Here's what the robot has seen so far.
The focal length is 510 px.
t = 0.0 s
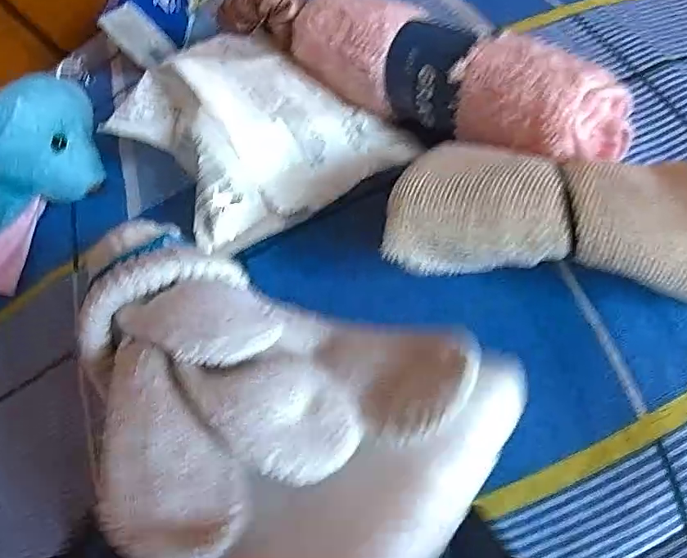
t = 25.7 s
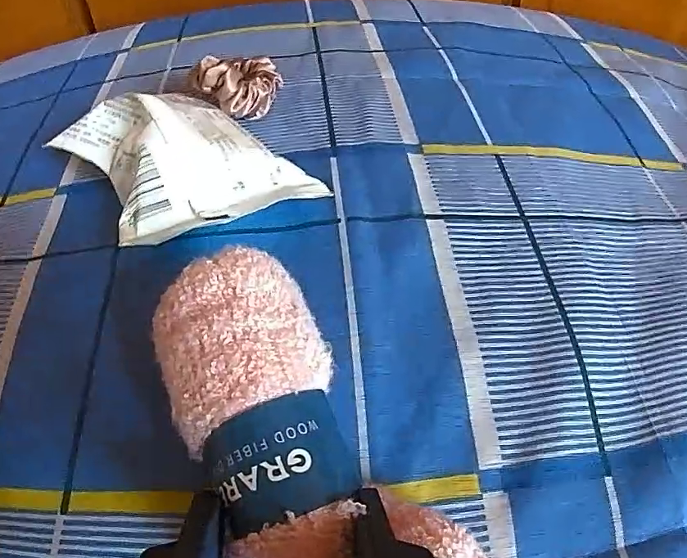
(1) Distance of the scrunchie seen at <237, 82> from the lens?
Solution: 23.0 cm
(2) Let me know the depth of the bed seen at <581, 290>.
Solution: 18.5 cm
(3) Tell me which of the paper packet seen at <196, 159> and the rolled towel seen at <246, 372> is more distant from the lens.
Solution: The paper packet
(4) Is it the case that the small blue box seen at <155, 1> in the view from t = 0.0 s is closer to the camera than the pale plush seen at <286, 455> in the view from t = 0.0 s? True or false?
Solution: False
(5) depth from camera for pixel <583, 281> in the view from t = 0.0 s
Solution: 13.8 cm
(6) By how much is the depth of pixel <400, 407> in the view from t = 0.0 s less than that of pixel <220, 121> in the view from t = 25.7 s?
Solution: 11.8 cm
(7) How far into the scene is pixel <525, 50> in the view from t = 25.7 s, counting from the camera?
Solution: 32.1 cm
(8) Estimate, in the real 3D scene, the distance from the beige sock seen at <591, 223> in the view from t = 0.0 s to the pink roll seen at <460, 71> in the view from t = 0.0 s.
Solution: 6.4 cm
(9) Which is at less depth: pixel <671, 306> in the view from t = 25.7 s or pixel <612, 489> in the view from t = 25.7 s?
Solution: Pixel <612, 489> in the view from t = 25.7 s
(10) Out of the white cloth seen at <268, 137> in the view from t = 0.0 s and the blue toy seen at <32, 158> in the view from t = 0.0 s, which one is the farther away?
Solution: The blue toy
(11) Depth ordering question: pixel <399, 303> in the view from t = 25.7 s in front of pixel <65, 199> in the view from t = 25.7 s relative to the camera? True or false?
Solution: True
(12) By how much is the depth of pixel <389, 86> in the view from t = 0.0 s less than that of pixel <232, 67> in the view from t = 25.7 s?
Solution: 7.0 cm
